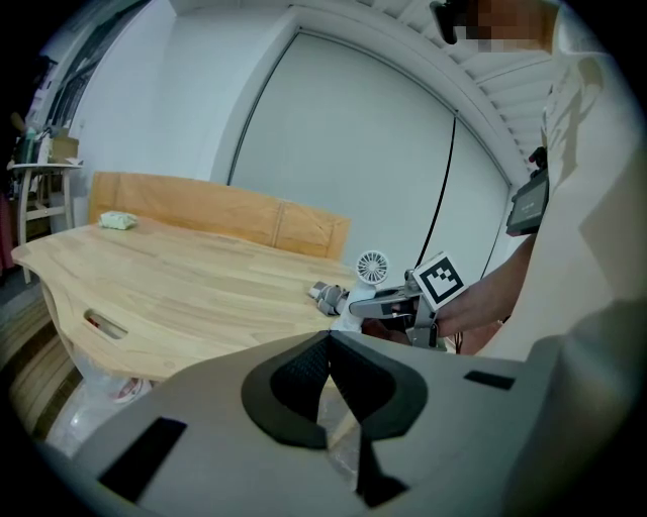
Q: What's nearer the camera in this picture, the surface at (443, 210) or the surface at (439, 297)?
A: the surface at (439, 297)
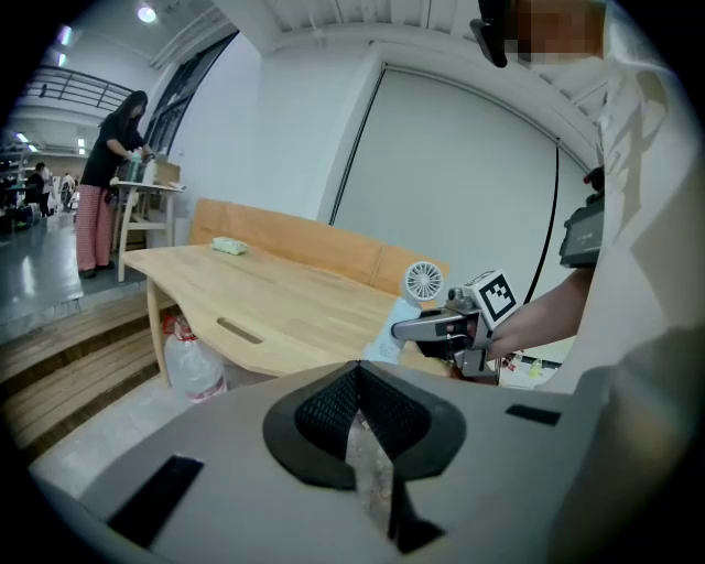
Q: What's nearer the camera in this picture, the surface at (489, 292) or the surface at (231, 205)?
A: the surface at (489, 292)
